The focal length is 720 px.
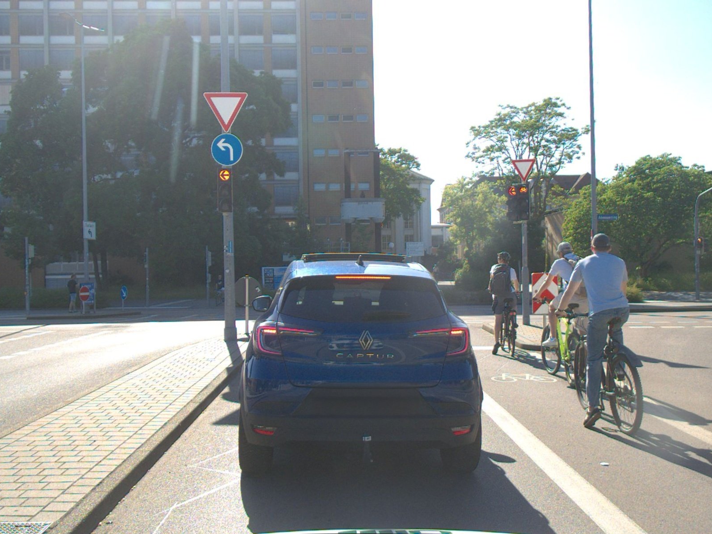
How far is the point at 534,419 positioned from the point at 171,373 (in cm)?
477

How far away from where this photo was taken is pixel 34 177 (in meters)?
49.6

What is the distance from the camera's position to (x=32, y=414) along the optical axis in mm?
7636

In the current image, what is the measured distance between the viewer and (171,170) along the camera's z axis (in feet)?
163

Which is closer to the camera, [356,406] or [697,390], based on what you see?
[356,406]

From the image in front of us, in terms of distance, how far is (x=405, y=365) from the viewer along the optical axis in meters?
4.86

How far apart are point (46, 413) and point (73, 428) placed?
122 cm

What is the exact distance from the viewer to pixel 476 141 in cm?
6941

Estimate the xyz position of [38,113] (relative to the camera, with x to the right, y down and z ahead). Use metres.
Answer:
(-21.81, -10.07, 49.40)

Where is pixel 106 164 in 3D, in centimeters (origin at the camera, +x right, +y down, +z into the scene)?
(-1767, -692, 5092)

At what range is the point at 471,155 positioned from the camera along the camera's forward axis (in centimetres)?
6868

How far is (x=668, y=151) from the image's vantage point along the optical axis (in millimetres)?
47497

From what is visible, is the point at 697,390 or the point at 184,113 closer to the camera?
the point at 697,390

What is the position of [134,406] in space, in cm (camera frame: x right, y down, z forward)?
(-222, 134, 722)

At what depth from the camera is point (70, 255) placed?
53927 mm

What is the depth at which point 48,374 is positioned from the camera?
1056 cm

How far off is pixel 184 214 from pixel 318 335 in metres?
49.2

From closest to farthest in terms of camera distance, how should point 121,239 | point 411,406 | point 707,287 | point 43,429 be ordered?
point 411,406 < point 43,429 < point 707,287 < point 121,239

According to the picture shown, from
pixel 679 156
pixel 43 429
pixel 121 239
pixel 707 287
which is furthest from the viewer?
pixel 121 239

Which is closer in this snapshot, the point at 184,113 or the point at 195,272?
the point at 184,113

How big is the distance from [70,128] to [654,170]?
38465mm

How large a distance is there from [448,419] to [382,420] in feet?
1.46

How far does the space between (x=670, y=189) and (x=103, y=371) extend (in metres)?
39.3
